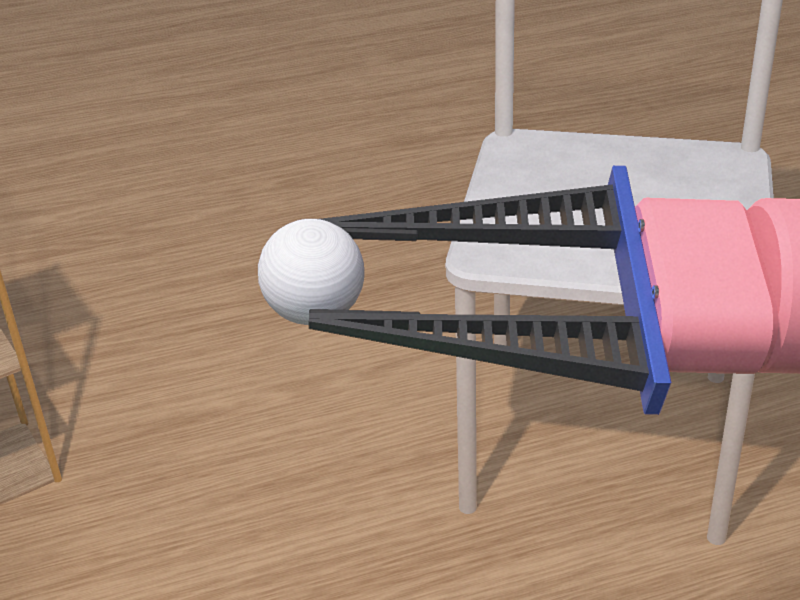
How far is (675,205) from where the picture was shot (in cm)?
45.4

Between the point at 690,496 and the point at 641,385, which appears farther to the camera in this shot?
the point at 690,496

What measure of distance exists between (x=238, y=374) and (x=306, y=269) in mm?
1756

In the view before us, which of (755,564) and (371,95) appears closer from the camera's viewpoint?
(755,564)

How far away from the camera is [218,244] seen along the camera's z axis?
98.61 inches

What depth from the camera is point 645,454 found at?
1.944 m

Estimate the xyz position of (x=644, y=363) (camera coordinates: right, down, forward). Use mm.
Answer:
(86, 22, 417)

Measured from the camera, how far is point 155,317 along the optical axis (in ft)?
7.564

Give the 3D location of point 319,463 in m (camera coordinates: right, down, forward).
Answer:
(-0.133, 0.270, 1.959)

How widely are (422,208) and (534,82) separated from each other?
2665 mm

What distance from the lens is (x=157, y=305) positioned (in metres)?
2.337

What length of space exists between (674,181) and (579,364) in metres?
1.389

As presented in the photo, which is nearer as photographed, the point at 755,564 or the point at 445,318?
the point at 445,318

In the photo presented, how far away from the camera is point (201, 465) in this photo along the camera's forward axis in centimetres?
196.7

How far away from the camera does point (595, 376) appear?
42.0cm

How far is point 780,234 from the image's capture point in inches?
16.82

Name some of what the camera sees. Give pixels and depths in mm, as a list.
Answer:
- ball (310,269): 424 mm

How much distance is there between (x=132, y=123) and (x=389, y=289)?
991mm
